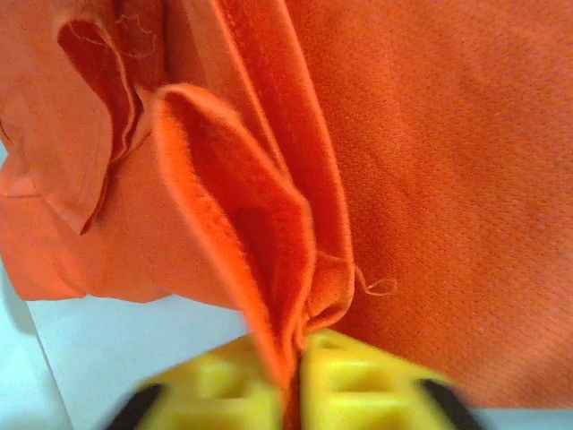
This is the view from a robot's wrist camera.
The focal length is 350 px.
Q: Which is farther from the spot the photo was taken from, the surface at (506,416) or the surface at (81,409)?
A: the surface at (81,409)
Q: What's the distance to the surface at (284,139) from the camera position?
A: 0.098 m
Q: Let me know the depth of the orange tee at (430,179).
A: 0.109 m
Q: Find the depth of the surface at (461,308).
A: 0.112 m
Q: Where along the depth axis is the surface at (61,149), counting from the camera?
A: 0.193 m
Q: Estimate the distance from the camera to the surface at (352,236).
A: 0.124 m
